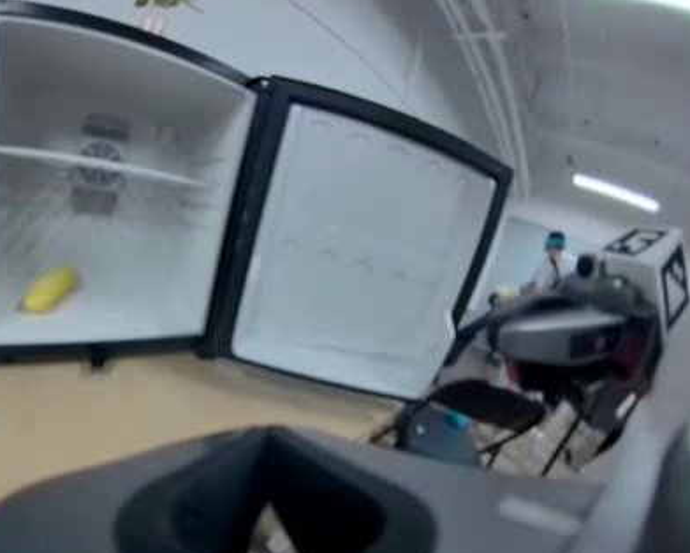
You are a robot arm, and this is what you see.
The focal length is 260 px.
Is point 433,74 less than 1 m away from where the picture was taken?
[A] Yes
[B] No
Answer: B
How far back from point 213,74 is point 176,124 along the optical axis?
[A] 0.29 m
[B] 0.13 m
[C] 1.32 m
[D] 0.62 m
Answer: B
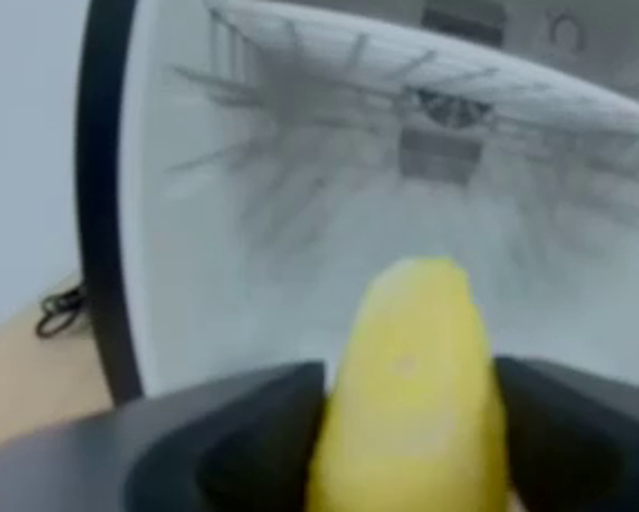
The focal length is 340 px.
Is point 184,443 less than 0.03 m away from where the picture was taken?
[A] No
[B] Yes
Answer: A
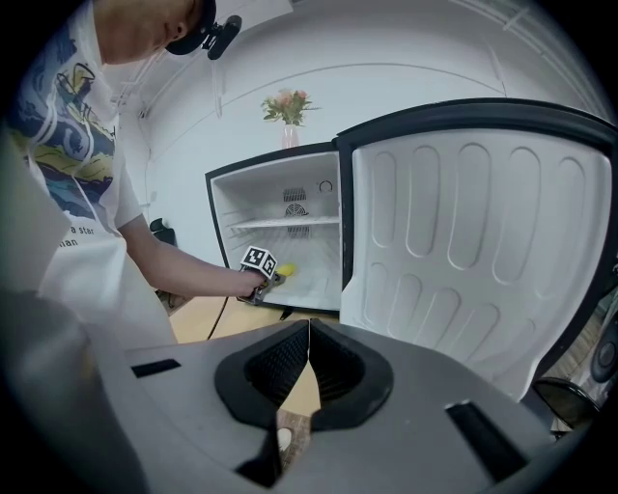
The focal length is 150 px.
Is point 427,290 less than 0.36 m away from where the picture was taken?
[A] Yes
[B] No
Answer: A
